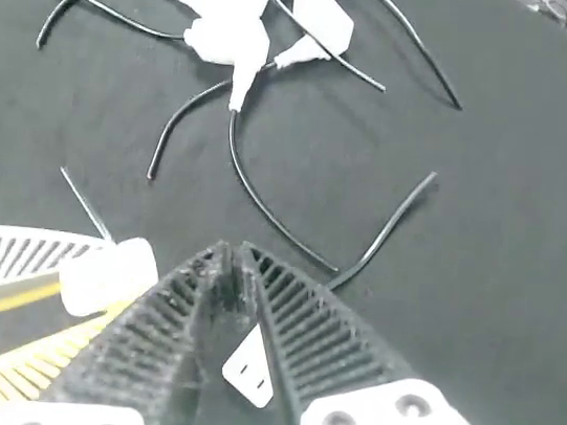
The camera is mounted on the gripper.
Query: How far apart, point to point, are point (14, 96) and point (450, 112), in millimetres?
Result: 300 millimetres
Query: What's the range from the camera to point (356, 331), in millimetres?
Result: 91 millimetres
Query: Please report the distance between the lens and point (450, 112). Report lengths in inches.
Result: 14 inches
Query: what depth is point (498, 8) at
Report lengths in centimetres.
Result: 38 centimetres
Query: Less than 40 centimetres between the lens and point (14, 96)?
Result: yes
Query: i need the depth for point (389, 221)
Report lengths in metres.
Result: 0.32 metres
